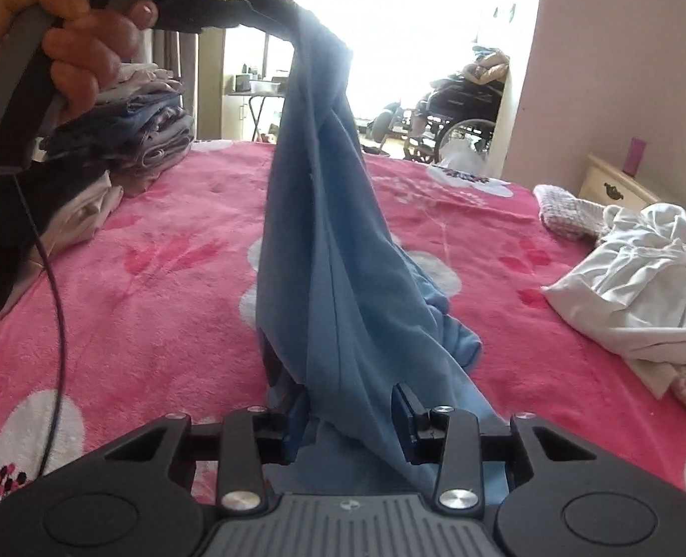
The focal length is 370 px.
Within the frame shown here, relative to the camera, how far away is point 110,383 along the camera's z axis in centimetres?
23.6

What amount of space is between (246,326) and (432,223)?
0.340 m

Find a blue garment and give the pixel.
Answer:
(323, 236)

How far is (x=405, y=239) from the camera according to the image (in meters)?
0.485

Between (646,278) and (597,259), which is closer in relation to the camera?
(646,278)

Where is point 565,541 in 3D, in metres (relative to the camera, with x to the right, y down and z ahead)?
(0.035, 0.041, 0.040)

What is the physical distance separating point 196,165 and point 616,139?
5.755 ft

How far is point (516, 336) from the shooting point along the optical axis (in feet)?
1.118

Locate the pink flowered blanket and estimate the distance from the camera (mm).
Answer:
(153, 286), 342 mm

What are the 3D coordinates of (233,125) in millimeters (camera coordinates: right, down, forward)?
(-668, -946, 2082)

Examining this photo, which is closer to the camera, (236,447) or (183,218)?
(236,447)

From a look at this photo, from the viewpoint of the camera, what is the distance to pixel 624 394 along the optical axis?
278mm

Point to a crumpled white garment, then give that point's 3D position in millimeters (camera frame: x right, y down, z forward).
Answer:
(653, 281), at (411, -6, 368)

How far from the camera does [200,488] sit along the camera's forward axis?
0.586ft

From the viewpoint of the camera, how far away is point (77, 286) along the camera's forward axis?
32.7cm

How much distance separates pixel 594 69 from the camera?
1.222 meters

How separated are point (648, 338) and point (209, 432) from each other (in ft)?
1.404

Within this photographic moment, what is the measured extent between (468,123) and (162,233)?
75.00 inches

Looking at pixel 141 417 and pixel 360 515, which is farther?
pixel 141 417

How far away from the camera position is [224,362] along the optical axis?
0.891 feet
